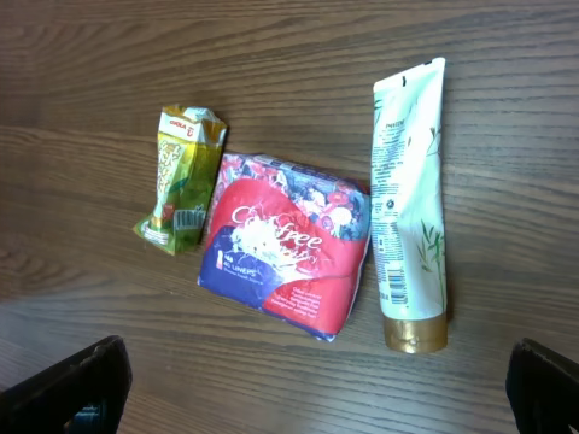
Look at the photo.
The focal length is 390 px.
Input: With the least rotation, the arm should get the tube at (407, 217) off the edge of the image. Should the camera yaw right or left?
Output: Left.
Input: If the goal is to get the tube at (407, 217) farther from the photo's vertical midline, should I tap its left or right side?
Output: Left.
